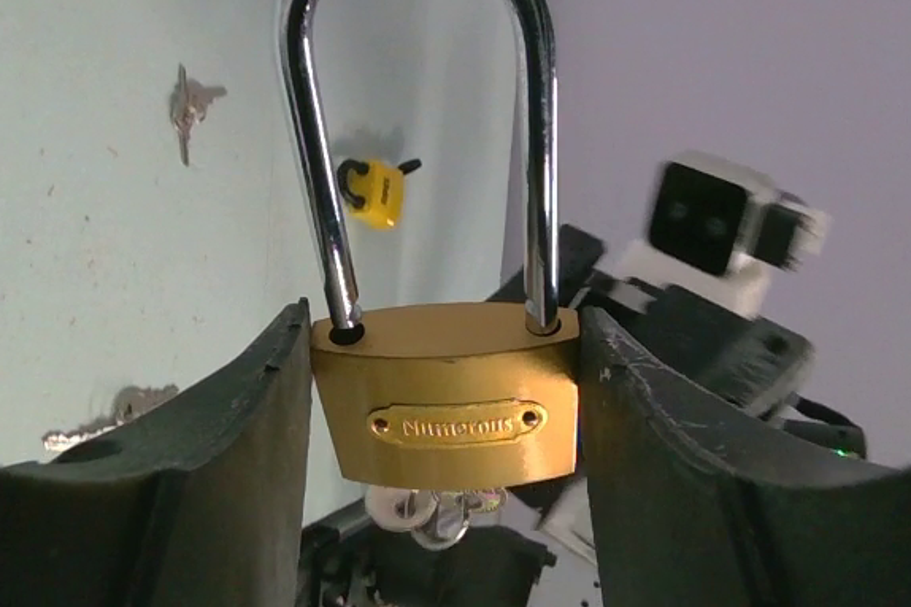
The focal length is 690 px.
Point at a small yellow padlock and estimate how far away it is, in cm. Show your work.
Position in the image: (369, 178)
Endpoints: (378, 159), (378, 228)
Size in pixels = 228 - 159 = 69 px
Actual size ~ 5.2 cm
Depth = focal length * actual size / size in pixels = 690 * 5.2 / 69 = 52.0 cm
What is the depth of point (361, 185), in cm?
51.2
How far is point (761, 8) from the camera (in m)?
0.789
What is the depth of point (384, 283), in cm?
58.1
